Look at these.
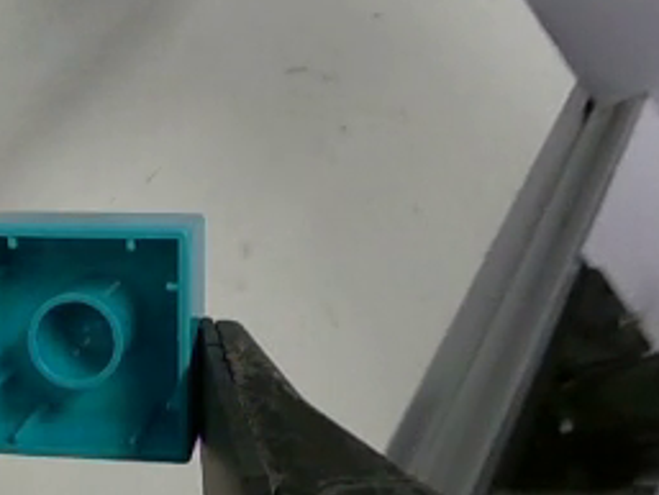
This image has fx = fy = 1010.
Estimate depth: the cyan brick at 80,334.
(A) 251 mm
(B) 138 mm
B
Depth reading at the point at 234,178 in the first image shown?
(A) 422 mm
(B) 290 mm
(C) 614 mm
A
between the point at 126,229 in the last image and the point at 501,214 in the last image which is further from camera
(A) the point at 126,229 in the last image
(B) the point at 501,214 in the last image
B
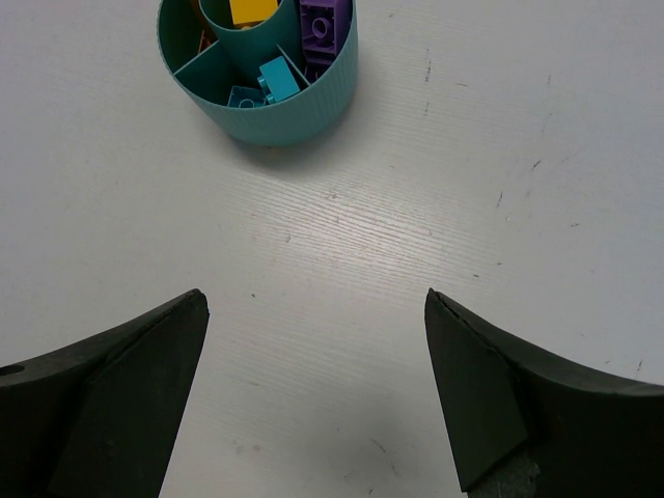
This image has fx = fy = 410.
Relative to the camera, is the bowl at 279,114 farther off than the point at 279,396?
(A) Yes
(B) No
B
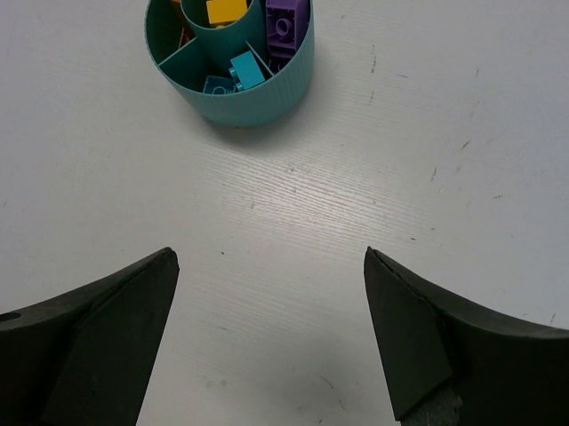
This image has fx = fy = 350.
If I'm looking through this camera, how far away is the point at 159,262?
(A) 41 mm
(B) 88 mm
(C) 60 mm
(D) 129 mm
D
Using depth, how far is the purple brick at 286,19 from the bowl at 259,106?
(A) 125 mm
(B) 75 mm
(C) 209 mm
B
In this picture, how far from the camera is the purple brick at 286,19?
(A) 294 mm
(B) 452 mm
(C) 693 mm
A
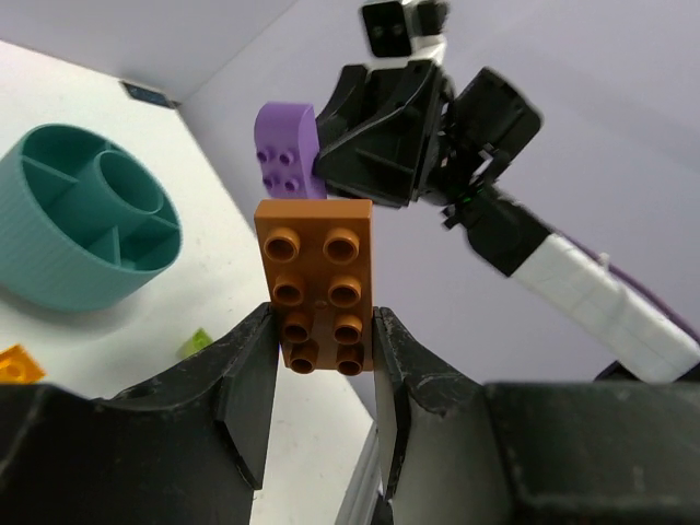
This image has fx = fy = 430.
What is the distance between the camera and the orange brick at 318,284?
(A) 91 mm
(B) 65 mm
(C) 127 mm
C
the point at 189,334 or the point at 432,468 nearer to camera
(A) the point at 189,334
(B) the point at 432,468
B
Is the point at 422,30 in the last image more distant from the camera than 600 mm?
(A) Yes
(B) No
B
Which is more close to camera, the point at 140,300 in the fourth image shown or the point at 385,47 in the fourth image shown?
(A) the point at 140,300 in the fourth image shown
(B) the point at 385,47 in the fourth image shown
B
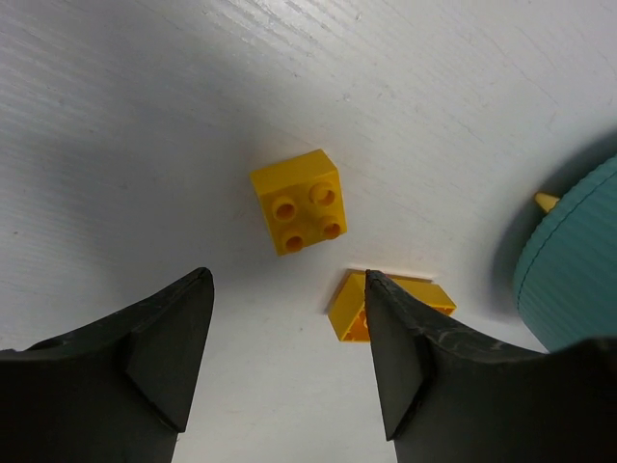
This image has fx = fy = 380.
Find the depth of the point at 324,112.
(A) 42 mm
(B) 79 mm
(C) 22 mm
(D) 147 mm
D
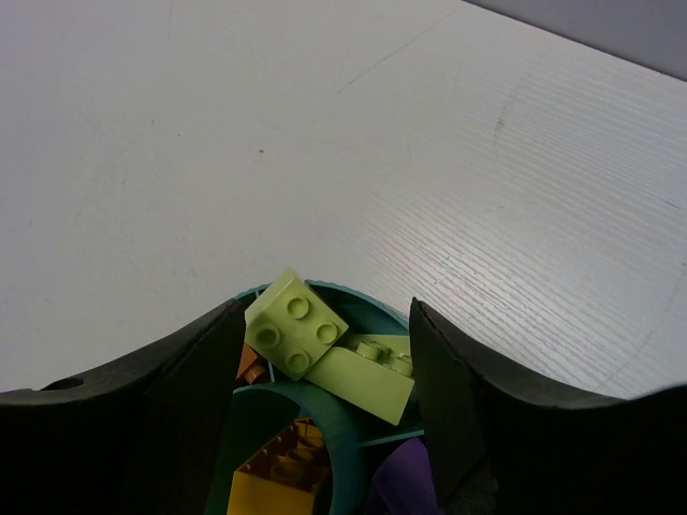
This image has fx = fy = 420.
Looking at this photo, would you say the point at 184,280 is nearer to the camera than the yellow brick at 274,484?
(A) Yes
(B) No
B
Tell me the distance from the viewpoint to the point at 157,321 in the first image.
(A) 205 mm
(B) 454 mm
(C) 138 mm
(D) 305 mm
C
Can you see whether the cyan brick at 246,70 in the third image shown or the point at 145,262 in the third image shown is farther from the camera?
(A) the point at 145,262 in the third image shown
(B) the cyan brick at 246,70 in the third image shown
B
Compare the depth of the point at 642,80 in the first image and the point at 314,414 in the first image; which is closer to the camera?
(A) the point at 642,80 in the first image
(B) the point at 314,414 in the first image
B
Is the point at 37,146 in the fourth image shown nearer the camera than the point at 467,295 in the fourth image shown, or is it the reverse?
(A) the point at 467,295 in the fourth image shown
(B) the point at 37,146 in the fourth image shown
B
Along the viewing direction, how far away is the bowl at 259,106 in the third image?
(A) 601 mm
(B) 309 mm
B
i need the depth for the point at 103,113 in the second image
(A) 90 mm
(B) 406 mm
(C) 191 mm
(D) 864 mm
B
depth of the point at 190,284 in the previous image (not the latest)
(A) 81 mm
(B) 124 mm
B
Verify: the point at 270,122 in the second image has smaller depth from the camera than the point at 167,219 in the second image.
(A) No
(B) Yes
B
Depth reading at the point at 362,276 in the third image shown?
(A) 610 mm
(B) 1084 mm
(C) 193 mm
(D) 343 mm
D
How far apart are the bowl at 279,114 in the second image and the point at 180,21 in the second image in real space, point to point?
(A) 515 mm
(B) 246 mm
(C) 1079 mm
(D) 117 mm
D
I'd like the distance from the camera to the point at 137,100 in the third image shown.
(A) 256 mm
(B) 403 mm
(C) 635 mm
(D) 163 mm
B
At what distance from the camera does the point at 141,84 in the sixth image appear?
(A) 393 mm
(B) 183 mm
A
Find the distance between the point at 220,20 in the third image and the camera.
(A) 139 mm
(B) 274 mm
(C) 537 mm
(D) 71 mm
B
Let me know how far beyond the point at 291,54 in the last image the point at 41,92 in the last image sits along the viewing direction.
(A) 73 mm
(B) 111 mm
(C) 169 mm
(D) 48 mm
B
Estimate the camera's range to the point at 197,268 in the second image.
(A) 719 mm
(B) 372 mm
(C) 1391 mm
B
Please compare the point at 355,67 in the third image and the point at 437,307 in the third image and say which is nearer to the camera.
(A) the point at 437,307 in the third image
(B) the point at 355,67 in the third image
A
